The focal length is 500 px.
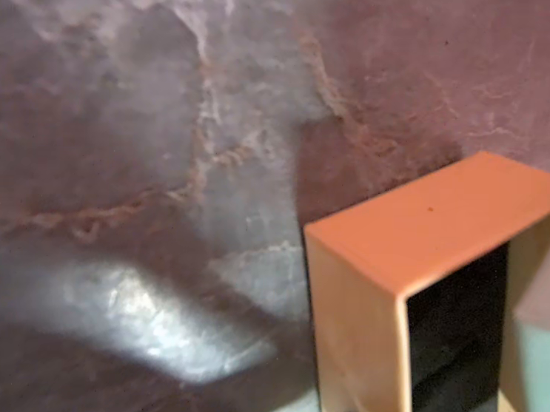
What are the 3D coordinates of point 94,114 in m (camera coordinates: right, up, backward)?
(-0.024, 0.011, -0.066)

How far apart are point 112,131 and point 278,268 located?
0.039 metres

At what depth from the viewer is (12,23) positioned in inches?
2.26

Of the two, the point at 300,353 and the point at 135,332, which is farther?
the point at 300,353

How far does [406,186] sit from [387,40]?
2.7 centimetres

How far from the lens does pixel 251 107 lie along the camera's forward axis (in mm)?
78

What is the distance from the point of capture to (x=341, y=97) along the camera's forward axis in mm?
86

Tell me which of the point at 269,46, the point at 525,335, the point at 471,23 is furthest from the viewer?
the point at 471,23

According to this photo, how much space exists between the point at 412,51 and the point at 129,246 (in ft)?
0.198

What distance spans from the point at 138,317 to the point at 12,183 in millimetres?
27

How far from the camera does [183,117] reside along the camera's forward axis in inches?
2.85

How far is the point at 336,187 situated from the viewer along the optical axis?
9.3 cm

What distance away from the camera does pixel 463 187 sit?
95 millimetres

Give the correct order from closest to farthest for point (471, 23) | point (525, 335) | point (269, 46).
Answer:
point (525, 335) < point (269, 46) < point (471, 23)

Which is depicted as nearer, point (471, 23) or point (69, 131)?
point (69, 131)

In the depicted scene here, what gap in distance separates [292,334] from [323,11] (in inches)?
2.24

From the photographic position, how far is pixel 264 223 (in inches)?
3.42

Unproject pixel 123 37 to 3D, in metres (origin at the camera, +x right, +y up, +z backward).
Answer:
(-0.020, 0.021, -0.064)

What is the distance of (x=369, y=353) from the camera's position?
0.269 ft

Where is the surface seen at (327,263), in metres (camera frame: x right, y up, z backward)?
(0.009, -0.009, -0.087)

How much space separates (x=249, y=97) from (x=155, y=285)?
31 mm

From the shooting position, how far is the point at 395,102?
94 millimetres

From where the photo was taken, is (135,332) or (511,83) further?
(511,83)
